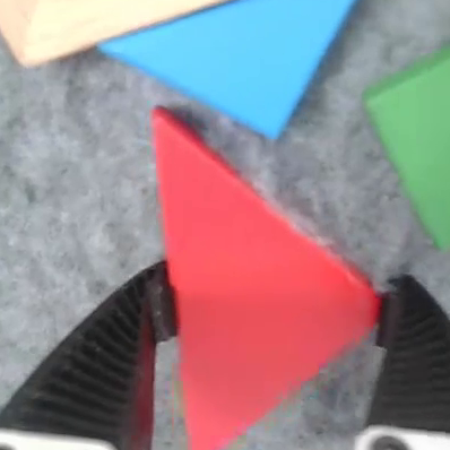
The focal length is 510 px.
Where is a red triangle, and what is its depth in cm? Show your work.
Pixel: (270, 306)
Endpoints: (174, 287), (349, 267)
Size in pixels = √((349 - 174)² + (287 - 267)²) = 176 px
Physical size ≈ 3.8 cm
Distance from the camera = focal length · physical size / size in pixels = 510 · 3.8 / 176 = 11.0 cm
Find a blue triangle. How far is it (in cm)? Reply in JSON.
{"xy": [244, 55], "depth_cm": 8.7}
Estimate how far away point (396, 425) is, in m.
0.080
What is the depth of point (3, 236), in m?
0.118
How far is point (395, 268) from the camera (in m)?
0.119
